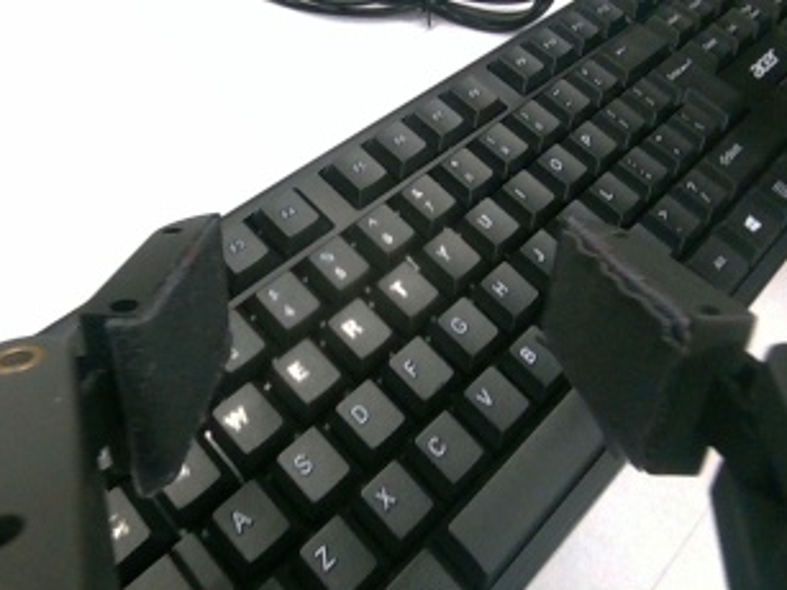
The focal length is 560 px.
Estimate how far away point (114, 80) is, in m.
0.214
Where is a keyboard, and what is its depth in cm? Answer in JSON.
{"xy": [401, 465], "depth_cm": 13.8}
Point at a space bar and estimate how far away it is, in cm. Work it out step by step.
Location: (501, 519)
Edge pixels: (500, 469), (551, 512)
Size in the image = sqrt((551 - 500)**2 + (512 - 469)**2) = 67 px
Actual size ~ 1.6 cm
Depth = focal length * actual size / size in the image = 560 * 1.6 / 67 = 13.4 cm
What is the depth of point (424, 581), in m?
0.125
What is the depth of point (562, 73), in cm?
21.5
